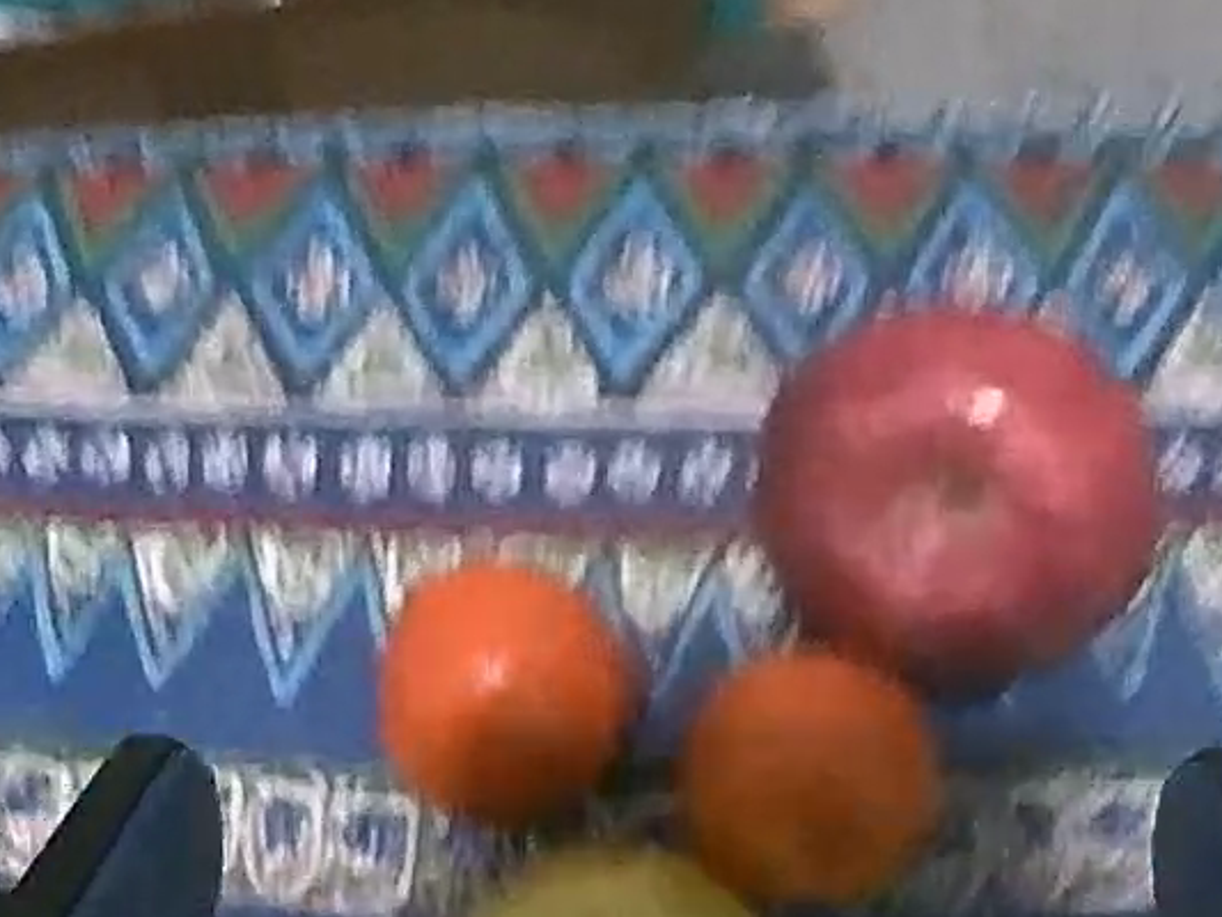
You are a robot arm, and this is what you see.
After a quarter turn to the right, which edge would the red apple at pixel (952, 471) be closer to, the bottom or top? Bottom.
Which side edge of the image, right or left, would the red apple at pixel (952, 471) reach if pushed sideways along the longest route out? Left.
